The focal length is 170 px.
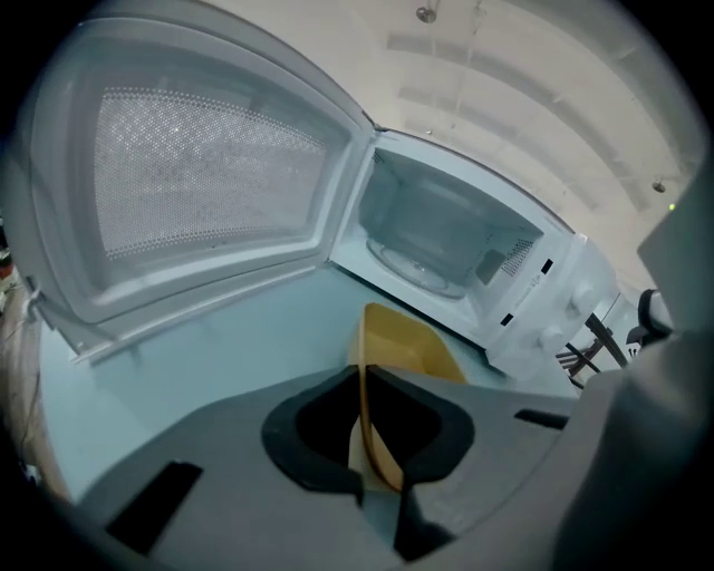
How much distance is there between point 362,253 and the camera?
312mm

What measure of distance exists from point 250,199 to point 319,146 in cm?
9.7

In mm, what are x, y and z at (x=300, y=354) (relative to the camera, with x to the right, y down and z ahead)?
(-58, 70, 155)

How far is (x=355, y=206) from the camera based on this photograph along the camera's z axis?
0.874ft

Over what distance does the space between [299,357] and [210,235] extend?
5.62 inches

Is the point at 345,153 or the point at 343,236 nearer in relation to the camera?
the point at 345,153

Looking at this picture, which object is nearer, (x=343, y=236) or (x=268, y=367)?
(x=268, y=367)

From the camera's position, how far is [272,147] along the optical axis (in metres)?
0.119

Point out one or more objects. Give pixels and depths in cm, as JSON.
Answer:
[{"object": "thin yellow wall", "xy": [406, 346], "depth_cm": 17.3}]

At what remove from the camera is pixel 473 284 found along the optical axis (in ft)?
1.140

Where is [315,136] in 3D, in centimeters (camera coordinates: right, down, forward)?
(-4.6, -15.7, 14.2)

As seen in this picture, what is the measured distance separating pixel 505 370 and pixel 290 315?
0.354 meters

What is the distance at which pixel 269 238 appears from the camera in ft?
0.603

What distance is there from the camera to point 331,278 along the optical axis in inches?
11.13

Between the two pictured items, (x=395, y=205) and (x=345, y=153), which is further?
(x=395, y=205)

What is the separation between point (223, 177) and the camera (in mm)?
102

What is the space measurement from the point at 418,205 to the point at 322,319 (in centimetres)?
41.8

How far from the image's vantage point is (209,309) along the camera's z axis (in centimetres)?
14.2
